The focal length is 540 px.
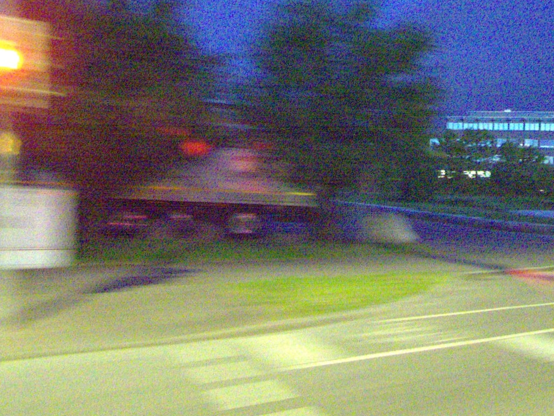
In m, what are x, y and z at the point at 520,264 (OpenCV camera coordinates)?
(5.93, 1.32, 12.48)

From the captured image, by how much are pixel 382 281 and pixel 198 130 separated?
5.51 m

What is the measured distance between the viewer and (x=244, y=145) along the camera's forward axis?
1446 cm

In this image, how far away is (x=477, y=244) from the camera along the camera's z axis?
1672 centimetres

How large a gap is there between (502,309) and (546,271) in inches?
197

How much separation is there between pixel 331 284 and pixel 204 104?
16.0 ft

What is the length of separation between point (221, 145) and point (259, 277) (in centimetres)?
388

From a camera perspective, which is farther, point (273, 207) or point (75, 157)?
point (273, 207)

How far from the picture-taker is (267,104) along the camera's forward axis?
40.3 feet

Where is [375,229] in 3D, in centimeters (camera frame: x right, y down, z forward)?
(279, 58, 1493)

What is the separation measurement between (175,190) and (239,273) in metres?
6.04

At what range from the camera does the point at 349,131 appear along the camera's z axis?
14922 mm

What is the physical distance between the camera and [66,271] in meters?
10.9

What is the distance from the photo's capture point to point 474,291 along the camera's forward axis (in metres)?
9.57

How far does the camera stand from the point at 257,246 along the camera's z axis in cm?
1521

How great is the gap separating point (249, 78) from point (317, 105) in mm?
2524

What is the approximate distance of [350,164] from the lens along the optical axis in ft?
41.9

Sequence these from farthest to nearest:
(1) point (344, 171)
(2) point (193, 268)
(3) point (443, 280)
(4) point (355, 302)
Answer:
(1) point (344, 171), (2) point (193, 268), (3) point (443, 280), (4) point (355, 302)

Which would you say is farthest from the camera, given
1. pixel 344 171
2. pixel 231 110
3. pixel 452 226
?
pixel 452 226

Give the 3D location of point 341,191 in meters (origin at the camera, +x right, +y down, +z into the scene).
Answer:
(1.73, -0.43, 14.26)

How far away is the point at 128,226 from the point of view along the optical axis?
53.7 ft

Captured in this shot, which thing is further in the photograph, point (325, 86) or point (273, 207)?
point (273, 207)
